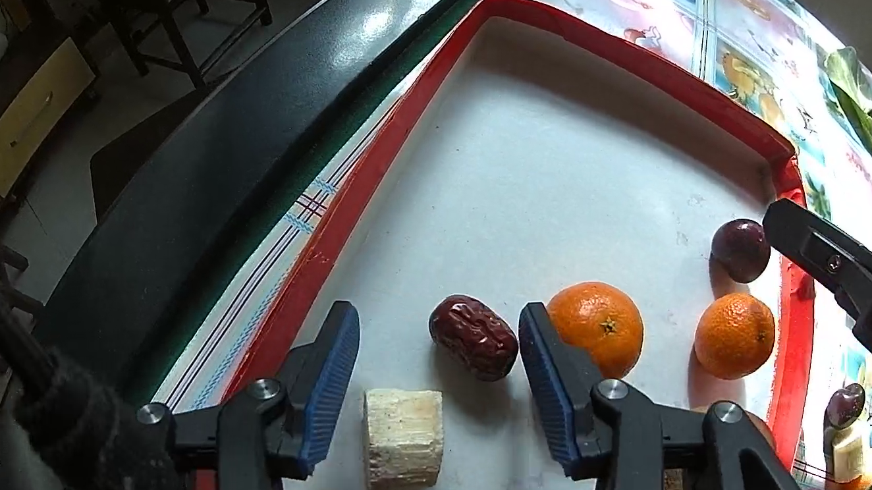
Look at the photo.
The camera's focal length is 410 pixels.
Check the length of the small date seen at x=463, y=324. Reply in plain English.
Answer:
30 millimetres.
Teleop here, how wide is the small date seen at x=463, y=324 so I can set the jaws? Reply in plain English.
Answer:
Just about 19 millimetres.
